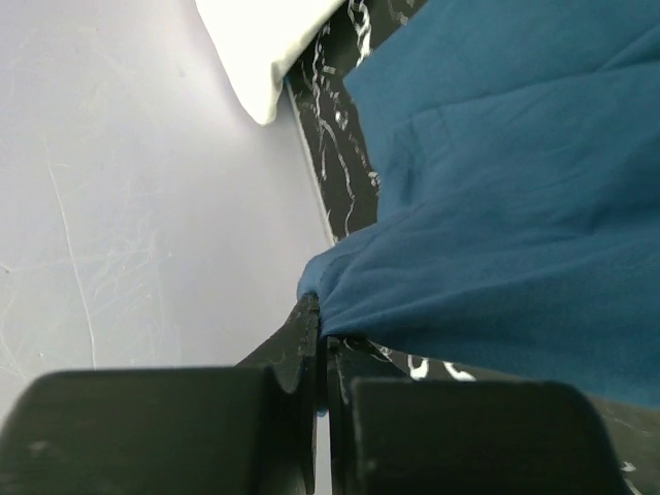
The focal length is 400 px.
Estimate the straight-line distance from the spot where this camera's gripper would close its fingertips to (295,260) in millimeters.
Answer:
301

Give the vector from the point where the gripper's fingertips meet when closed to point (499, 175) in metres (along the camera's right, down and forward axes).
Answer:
(0.093, -0.060, 0.069)

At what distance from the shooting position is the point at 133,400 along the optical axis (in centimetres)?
3.2

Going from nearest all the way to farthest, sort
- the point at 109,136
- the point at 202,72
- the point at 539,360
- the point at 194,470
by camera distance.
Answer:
1. the point at 194,470
2. the point at 539,360
3. the point at 109,136
4. the point at 202,72

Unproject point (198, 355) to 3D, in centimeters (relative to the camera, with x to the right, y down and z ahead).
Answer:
(-12.0, 9.4, 36.2)

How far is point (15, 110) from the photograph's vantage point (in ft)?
1.066

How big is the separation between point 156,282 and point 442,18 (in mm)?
307

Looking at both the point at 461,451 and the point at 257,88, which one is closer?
the point at 461,451

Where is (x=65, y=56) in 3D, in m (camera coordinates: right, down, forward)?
(-0.240, -0.176, 0.358)

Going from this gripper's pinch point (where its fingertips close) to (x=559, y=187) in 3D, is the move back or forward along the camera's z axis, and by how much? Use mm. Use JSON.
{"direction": "forward", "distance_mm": 44}

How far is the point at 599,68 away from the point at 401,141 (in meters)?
0.127

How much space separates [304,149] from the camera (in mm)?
417

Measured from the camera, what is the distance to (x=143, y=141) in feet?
1.251

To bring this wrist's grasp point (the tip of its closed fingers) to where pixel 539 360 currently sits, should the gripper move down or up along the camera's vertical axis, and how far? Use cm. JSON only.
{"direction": "down", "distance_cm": 2.1}

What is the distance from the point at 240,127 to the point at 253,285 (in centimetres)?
17.9

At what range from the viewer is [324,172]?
0.396m

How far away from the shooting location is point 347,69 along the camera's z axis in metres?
0.354

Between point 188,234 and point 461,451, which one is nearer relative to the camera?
point 461,451

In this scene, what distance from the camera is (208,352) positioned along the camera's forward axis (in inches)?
14.48

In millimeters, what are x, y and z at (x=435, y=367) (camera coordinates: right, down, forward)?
(83, 93, 319)

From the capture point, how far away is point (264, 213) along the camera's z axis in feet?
1.444

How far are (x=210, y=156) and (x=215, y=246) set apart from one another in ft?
0.323

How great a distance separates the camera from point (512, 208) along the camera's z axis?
7.99 inches

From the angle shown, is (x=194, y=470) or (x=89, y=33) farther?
(x=89, y=33)

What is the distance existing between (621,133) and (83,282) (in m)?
0.369

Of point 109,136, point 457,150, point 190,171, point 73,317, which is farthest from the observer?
point 190,171

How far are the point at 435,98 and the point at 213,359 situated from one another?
11.33 inches
